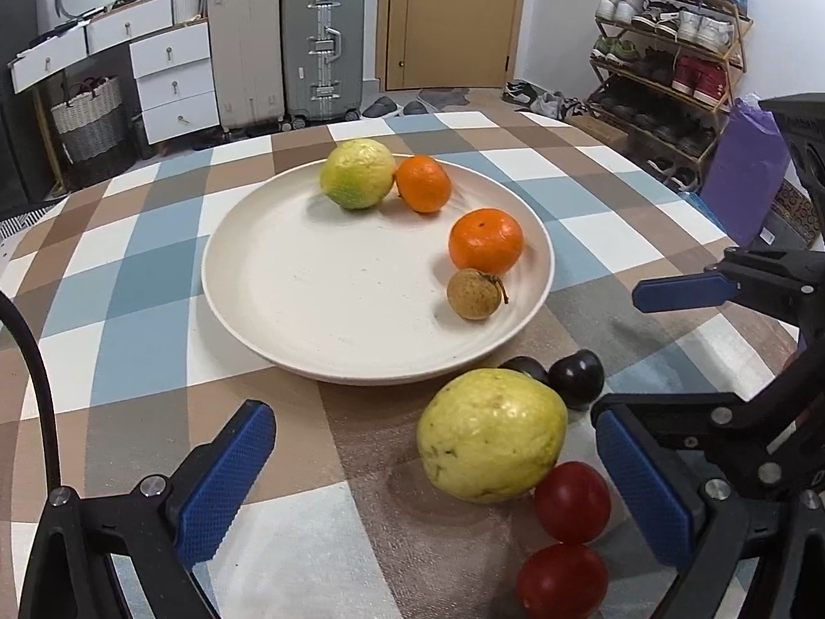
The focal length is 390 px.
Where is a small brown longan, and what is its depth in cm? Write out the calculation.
Pixel: (473, 293)
Opposite edges: (456, 272), (493, 313)
Size in the image = √((493 - 456)² + (313 - 272)²) = 55 px
True size ≈ 3.1 cm
Depth = focal length · true size / size in the image = 390 · 3.1 / 55 = 22.0 cm
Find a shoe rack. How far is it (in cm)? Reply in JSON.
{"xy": [665, 37], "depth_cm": 113.5}
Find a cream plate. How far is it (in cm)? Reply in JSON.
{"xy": [320, 301], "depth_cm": 22.7}
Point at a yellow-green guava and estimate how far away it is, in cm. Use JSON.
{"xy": [357, 174], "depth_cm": 26.5}
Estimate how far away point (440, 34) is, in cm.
209.4
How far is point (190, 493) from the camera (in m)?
0.062
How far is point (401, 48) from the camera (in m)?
2.075
